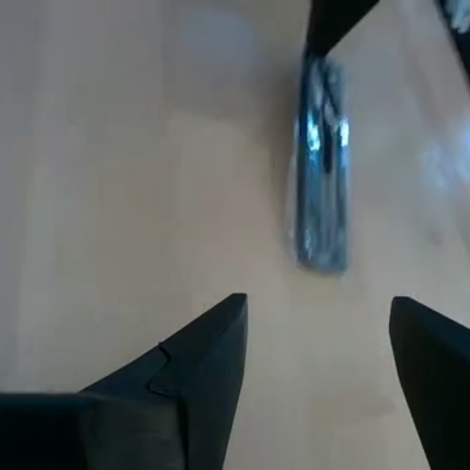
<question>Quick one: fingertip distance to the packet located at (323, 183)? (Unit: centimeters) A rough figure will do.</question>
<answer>11</answer>
